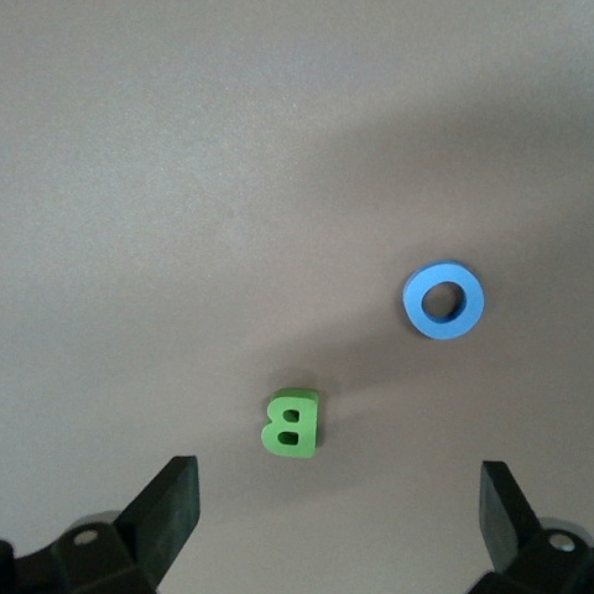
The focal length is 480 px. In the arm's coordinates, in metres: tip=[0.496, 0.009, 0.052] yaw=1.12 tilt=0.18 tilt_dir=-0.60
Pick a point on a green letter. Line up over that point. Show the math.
Green letter: pixel (290, 430)
Spot straight below the gripper: (351, 402)
Gap right in the image ≈ -0.028 m
Gap up in the image ≈ -0.010 m
Image right, in the arm's axes = (cos(yaw), sin(yaw)) = (cos(1.12), sin(1.12)) = (0.436, 0.900)
Image up, in the arm's axes = (-sin(yaw), cos(yaw)) = (-0.900, 0.436)
Move = gap right × image right + gap up × image up = -0.028 × (0.436, 0.900) + (-0.010) × (-0.900, 0.436) = (-0.003, -0.030) m
Target = tip + move = (0.496, 0.009) + (-0.003, -0.030) = (0.493, -0.021) m
Length of the move = √((-0.003)² + (-0.030)²) = 0.030 m
Lined up before the move (within 0.02 m)? 0.030 ≥ 0.02, so no
